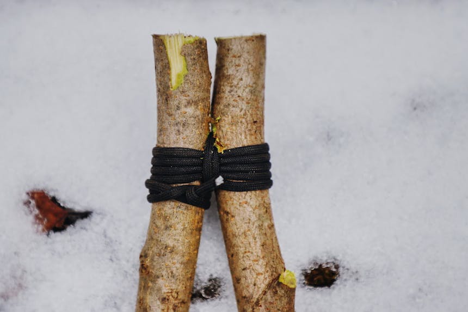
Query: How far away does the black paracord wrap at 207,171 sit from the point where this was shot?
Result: 43.6 centimetres.
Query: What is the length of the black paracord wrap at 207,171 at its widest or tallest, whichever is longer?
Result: 9.5 centimetres.
